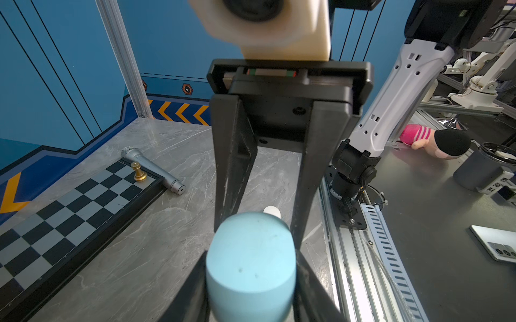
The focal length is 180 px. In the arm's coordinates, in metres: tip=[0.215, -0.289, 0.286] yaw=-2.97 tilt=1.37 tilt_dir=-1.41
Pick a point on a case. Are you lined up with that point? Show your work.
Case: at (251, 265)
Spot straight below the gripper: (250, 261)
Error right in the image: about 0.000 m
Error up in the image: about -0.009 m
Image right, in the arm's axes = (cos(yaw), sin(yaw)) = (cos(-2.97), sin(-2.97)) = (-0.985, -0.171)
Image up, in the arm's axes = (-sin(yaw), cos(yaw)) = (0.171, -0.985)
Move = error right * image right + error up * image up = 0.000 * (-0.985, -0.171) + (-0.009) * (0.171, -0.985) = (-0.002, 0.009) m
Goal = tip + move = (0.215, -0.289) + (-0.002, 0.009) = (0.213, -0.280) m
Length of the move = sqrt((-0.002)^2 + 0.009^2) = 0.009 m
Lined up (within 0.02 m)? 0.009 < 0.02, so yes
